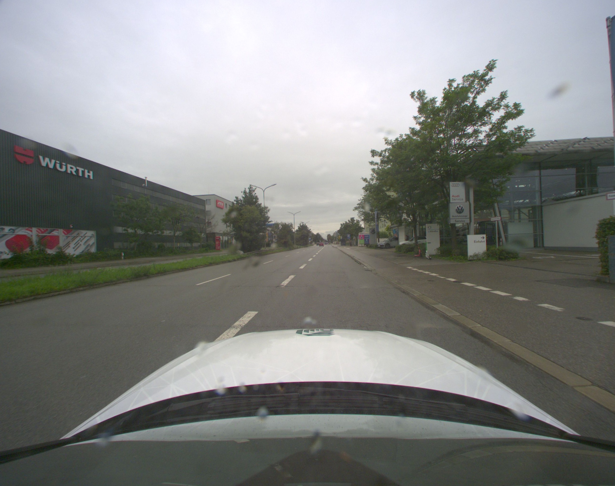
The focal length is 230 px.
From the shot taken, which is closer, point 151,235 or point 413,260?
point 413,260

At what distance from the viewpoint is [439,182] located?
16.2 meters

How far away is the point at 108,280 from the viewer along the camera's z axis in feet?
28.4

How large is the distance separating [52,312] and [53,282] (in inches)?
130

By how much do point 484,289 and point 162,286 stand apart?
10.6 metres

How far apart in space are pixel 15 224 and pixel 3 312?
89.8 feet

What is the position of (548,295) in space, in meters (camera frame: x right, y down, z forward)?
(5.74, 1.29, 5.57)

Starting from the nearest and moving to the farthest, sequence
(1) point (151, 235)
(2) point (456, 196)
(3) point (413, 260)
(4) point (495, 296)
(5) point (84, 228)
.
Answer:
(4) point (495, 296) < (2) point (456, 196) < (3) point (413, 260) < (5) point (84, 228) < (1) point (151, 235)

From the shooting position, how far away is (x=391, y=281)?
908 centimetres

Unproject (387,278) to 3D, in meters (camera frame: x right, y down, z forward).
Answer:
(3.24, 1.54, 9.86)

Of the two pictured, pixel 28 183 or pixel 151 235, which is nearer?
pixel 28 183

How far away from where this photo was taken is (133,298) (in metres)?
6.36

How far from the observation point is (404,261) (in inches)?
618

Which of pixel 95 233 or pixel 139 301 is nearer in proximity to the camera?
pixel 139 301

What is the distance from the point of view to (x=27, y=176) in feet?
75.0

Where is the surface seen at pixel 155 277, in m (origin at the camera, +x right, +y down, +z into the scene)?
(-7.11, 1.61, 10.45)

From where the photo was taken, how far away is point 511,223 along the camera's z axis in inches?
703

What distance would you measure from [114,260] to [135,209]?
7278 mm

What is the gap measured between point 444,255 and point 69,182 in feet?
130

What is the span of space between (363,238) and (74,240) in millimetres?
49411

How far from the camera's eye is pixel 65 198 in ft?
85.7

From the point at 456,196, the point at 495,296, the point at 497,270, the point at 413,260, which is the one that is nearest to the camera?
the point at 495,296

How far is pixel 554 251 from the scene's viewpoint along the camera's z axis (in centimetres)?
1566
